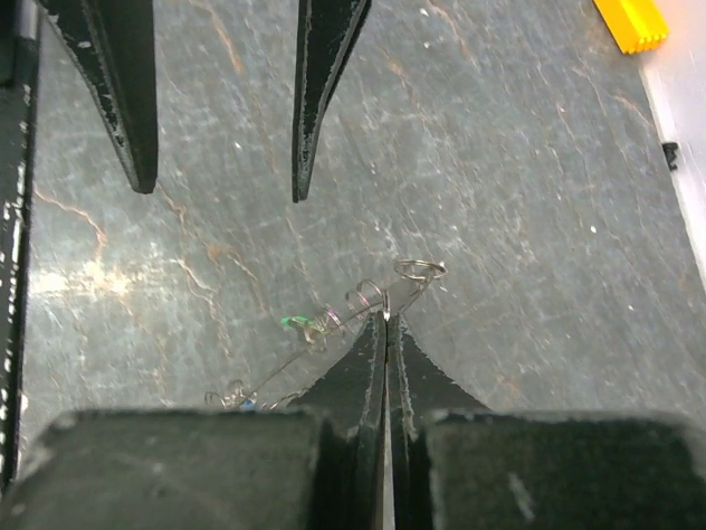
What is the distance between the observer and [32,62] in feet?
1.435

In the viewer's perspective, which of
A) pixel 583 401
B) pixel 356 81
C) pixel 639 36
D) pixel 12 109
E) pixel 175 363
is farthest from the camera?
pixel 639 36

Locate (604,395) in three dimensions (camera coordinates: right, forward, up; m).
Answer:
(0.263, 0.481, -0.136)

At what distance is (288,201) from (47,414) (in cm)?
25.0

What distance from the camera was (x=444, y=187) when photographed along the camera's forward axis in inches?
19.82

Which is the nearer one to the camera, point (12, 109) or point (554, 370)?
point (12, 109)

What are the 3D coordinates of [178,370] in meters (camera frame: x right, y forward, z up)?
(-0.137, 0.394, -0.084)

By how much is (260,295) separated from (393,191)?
0.553ft

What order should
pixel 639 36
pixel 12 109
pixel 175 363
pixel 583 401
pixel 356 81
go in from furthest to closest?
pixel 639 36, pixel 356 81, pixel 583 401, pixel 12 109, pixel 175 363

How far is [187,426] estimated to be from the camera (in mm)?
34

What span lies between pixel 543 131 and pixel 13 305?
1.799 feet

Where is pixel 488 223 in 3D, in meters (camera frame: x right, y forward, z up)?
(0.145, 0.505, 0.045)

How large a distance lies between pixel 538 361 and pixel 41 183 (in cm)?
47.3

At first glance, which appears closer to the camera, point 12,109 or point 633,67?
point 12,109

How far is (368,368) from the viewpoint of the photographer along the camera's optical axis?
0.099m

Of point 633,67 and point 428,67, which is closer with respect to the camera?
point 428,67

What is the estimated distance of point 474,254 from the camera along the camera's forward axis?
490mm

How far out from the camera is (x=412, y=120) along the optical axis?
0.518 m

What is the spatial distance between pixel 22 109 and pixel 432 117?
14.85 inches

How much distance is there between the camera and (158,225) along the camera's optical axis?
16.65 inches

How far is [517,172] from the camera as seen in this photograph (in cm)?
53.3

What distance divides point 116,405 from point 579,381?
42.3 cm

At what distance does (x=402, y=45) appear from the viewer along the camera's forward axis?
544 mm
